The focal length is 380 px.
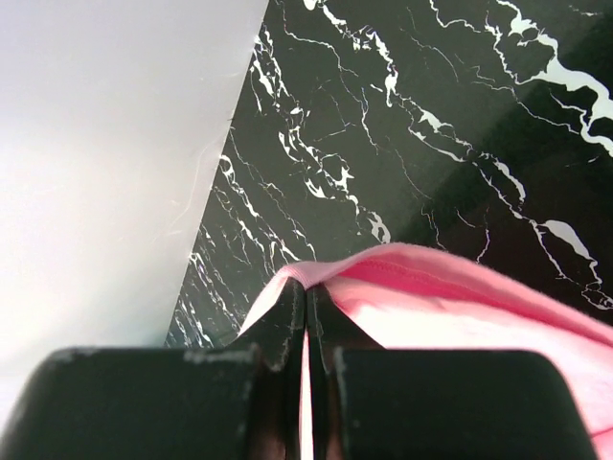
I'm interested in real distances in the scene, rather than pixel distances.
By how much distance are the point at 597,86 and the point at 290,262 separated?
0.949ft

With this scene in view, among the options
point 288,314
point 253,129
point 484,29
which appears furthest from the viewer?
point 253,129

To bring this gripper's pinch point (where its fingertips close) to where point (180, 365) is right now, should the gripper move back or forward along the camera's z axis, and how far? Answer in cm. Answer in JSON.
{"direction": "back", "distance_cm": 11.6}

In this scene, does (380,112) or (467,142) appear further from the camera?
(380,112)

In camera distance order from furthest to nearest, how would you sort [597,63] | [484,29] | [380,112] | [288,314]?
1. [380,112]
2. [484,29]
3. [597,63]
4. [288,314]

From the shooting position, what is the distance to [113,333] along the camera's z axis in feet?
2.23

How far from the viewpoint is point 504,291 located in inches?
8.52

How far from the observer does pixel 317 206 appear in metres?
0.34

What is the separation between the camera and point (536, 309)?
21.0 centimetres

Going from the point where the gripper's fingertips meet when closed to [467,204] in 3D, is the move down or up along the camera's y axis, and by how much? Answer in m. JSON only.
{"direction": "up", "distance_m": 0.038}

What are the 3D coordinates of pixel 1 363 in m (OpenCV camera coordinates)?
(-0.443, 0.186, 0.532)

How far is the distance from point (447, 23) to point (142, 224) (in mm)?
398

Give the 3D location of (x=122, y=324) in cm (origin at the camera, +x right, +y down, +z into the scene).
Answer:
(-34.0, 16.3, 67.2)

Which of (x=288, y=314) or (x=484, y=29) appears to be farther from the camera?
(x=484, y=29)

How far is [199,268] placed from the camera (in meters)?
0.59

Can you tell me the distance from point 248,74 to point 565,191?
28.8cm

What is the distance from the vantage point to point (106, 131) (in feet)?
1.06

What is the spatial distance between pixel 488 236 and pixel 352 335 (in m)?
0.17

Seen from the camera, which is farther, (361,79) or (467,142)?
(361,79)

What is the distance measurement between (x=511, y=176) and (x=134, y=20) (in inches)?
10.72

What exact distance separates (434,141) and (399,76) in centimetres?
4.8

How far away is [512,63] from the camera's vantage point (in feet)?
0.63

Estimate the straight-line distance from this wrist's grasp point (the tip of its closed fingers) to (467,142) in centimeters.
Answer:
13.9

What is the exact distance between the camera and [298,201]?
1.172 feet

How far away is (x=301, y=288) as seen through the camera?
12.6cm

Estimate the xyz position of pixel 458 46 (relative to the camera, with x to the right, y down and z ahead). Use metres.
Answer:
(0.083, -0.105, 0.209)

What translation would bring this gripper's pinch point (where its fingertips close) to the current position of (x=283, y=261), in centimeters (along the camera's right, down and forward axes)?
(-2.7, 1.0, 25.6)
